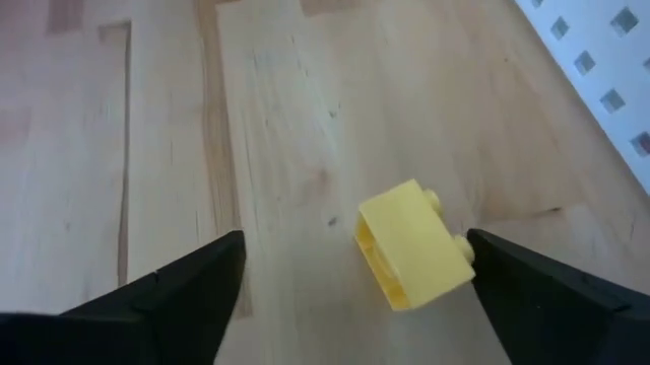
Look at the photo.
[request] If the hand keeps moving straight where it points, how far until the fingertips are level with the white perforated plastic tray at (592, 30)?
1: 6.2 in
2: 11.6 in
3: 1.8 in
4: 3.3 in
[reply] 3: 1.8 in
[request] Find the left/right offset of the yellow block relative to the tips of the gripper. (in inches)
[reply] 0.6 in to the right.
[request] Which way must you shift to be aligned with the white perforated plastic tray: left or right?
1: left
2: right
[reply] 2: right
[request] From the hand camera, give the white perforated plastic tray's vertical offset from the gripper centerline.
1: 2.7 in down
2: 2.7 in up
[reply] 2: 2.7 in up
